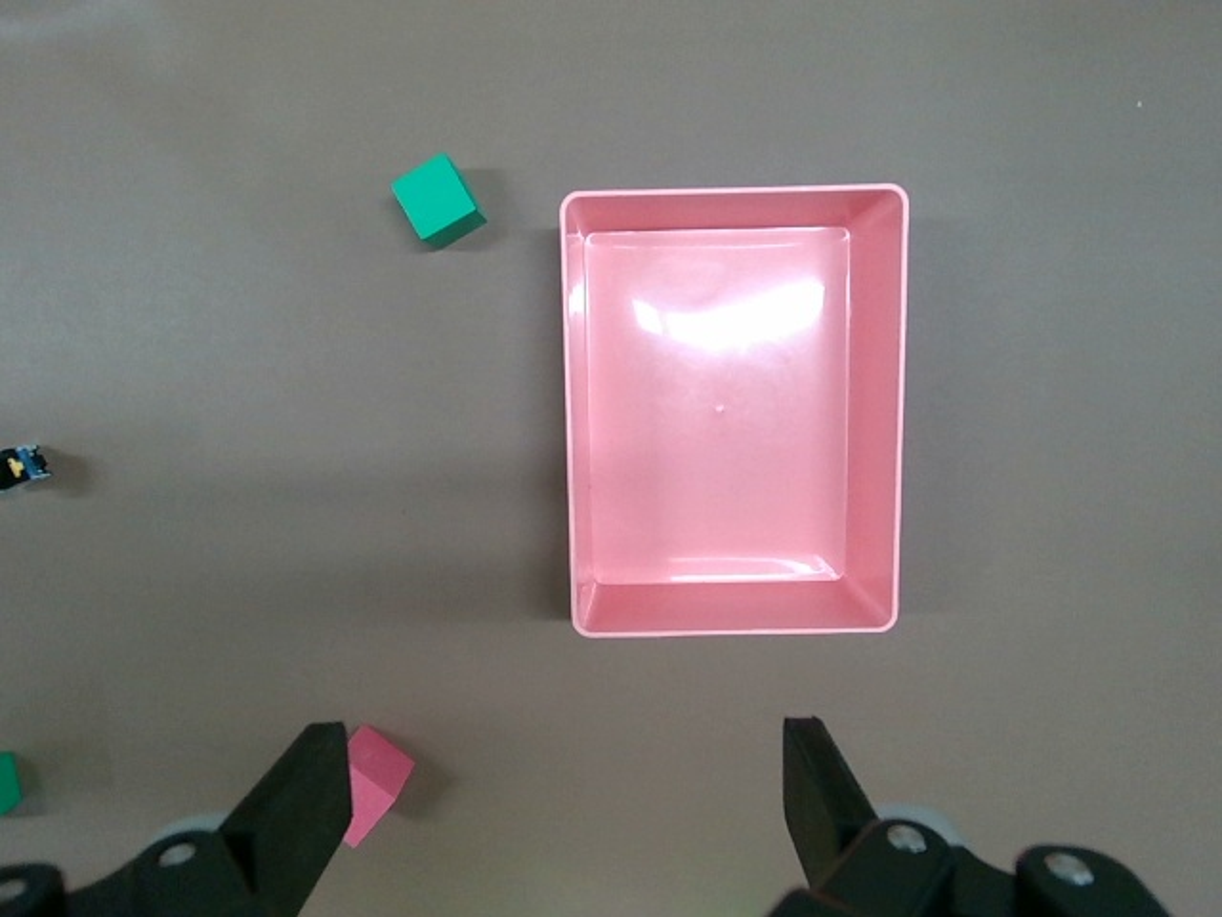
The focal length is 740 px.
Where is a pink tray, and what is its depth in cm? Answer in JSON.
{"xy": [736, 314], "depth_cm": 61.1}
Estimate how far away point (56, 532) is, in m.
0.653
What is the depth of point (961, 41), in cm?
57.9
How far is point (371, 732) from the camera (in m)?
0.664
